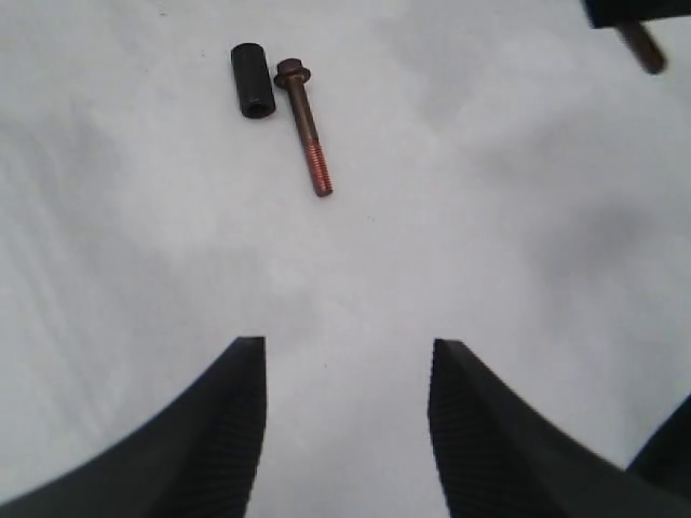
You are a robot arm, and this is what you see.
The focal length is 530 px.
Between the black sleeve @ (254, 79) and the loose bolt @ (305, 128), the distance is 0.04 m.
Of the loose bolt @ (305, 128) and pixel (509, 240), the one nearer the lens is the loose bolt @ (305, 128).
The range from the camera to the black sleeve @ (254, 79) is 0.28 m.
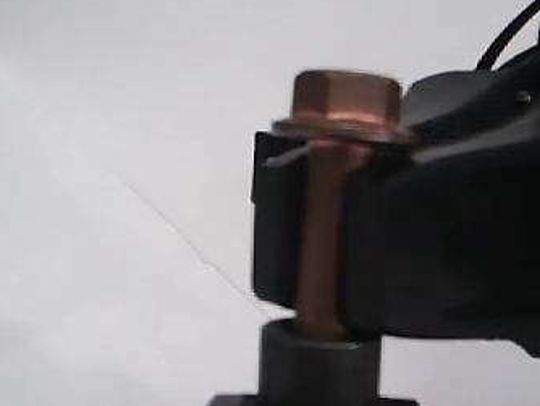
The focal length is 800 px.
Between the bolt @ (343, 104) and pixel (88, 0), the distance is 0.71 m.
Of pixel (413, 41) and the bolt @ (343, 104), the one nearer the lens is the bolt @ (343, 104).
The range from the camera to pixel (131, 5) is 0.75 m.
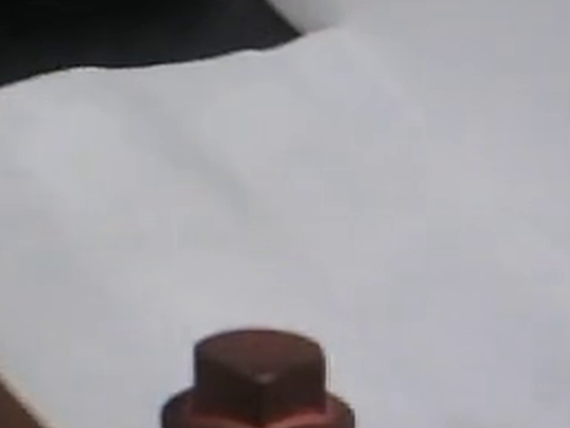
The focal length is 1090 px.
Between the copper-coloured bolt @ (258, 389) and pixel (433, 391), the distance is 0.46 m.
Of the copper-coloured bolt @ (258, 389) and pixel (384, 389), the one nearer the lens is the copper-coloured bolt @ (258, 389).
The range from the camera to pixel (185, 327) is 0.48 m.
